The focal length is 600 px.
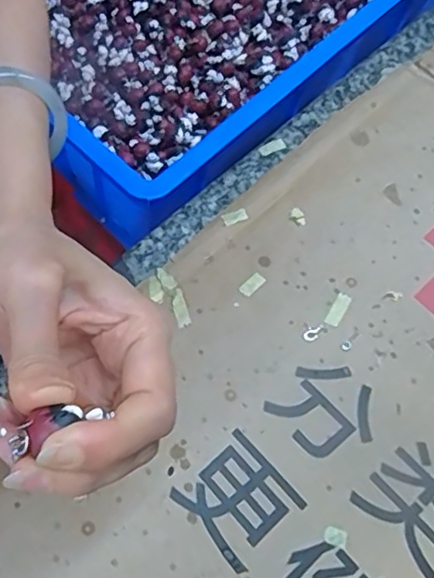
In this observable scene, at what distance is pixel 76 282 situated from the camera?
0.744 feet

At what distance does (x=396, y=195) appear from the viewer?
396 millimetres

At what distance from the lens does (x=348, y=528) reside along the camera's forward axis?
1.026ft

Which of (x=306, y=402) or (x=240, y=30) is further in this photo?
(x=240, y=30)

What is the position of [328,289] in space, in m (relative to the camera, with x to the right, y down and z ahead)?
(0.062, 0.000, 0.364)

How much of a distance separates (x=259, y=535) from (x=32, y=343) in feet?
0.55

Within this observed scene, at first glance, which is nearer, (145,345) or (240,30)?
(145,345)

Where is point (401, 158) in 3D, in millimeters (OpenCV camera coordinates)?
(117, -85, 409)

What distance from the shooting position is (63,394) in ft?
0.62

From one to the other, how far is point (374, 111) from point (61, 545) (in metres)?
0.33

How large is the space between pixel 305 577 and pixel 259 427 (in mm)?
72

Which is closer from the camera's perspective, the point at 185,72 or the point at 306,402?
the point at 306,402

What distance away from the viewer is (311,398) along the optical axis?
1.105 ft

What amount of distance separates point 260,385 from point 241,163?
0.491ft

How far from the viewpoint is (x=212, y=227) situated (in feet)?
1.23

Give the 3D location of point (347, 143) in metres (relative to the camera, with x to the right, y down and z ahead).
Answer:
(0.084, -0.097, 0.411)

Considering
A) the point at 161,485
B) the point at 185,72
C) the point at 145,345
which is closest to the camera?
the point at 145,345

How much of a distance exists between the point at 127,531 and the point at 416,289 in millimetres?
211

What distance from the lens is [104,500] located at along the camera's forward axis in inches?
11.82

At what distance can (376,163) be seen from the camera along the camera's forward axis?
0.41 m

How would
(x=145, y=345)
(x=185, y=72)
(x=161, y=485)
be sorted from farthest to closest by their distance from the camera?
(x=185, y=72)
(x=161, y=485)
(x=145, y=345)

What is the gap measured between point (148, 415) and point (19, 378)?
45 mm

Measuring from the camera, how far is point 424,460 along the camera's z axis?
0.33 m
